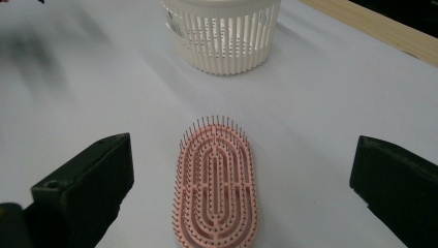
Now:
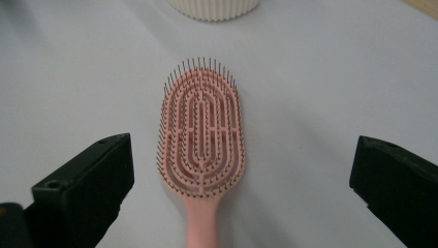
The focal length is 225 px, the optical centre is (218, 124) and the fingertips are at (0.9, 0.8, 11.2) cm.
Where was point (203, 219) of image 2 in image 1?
out of view
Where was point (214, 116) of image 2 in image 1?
[227, 171]
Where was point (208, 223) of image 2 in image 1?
out of view
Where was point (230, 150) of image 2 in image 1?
[244, 206]
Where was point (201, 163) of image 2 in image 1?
[216, 221]
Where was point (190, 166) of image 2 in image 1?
[205, 225]
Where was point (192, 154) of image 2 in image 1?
[206, 211]
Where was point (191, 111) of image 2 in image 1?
[205, 165]
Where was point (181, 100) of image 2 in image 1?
[195, 155]
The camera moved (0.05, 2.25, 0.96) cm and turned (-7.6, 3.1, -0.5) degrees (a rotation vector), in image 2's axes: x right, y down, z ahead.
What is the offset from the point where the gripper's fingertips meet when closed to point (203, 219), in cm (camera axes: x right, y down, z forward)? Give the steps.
Same point in image 1: out of view, so can't triangulate
Depth ≈ 15.4 cm
Right of the camera = (x - centre x) · depth / focal length = (203 - 218) · 15.4 / 225 = -1.0 cm
Down from the camera = (y - centre y) · depth / focal length = (219 - 124) · 15.4 / 225 = 6.5 cm
Offset = (right, down, depth) - fingertips = (-1.0, 6.5, 15.4) - (0.9, 0.8, 11.2) = (-1.9, 5.7, 4.2) cm
Between the fingers? no
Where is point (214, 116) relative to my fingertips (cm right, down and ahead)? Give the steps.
Same point in image 1: (227, 171)
Lens distortion: small
Without the rotation = (227, 171) rotated by (7.6, -3.1, 0.5) degrees = (214, 141)
Parallax in y = 141 - 116 = 25 px
Pixels from centre = 141 - 124 = 17 px
Depth = (focal length · move down - pixels from centre · move ahead) / parallax = (225 · 2.25 - 17 · 0.96) / 25 = (506.25 - 16.32) / 25 = 489.93 / 25 = 19.6 cm
Right of the camera = (x - centre x) · depth / focal length = (214 - 218) · 19.6 / 225 = -0.3 cm
Down from the camera = (y - centre y) · depth / focal length = (116 - 124) · 19.6 / 225 = -0.7 cm
Offset = (right, down, depth) - fingertips = (-0.3, -0.7, 19.6) - (0.9, 0.8, 11.2) = (-1.2, -1.5, 8.4) cm
Between the fingers? no
